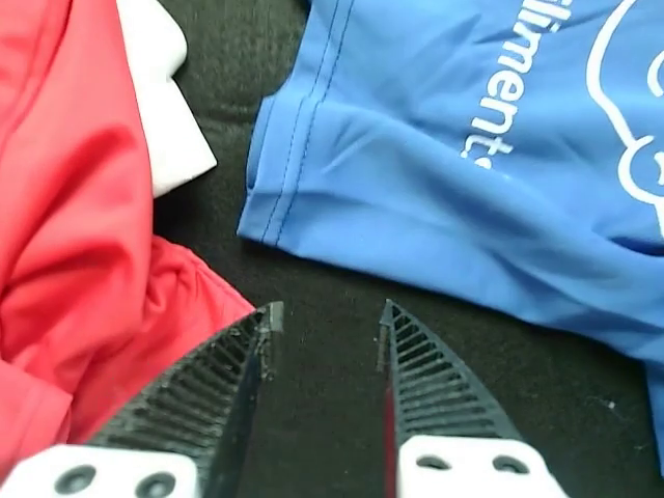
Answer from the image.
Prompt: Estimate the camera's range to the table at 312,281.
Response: About 200 mm.

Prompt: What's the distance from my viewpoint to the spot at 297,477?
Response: 202 mm or so.

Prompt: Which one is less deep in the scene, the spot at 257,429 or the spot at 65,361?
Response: The nearer one is the spot at 65,361.

